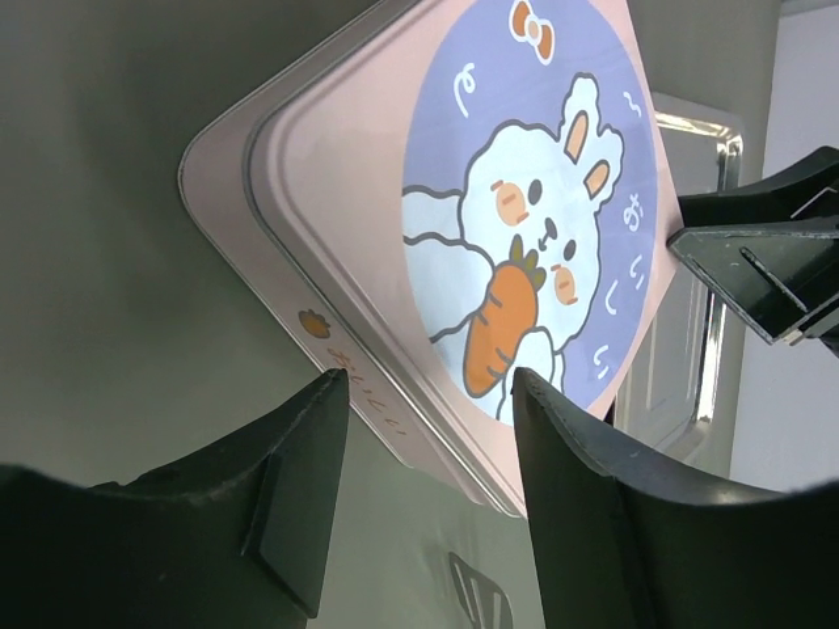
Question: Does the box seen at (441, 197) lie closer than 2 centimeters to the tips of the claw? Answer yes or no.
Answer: no

